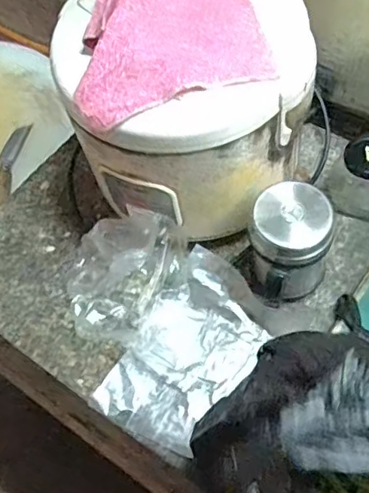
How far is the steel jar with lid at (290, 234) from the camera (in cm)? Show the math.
Edges: (290, 181), (290, 302)
True size ≈ 13.1 cm
Size in pixels = 302 − 181 = 121 px
Focal length ≈ 560 px
Depth = focal length × true size / size in pixels = 560 × 13.1 / 121 = 60.6 cm
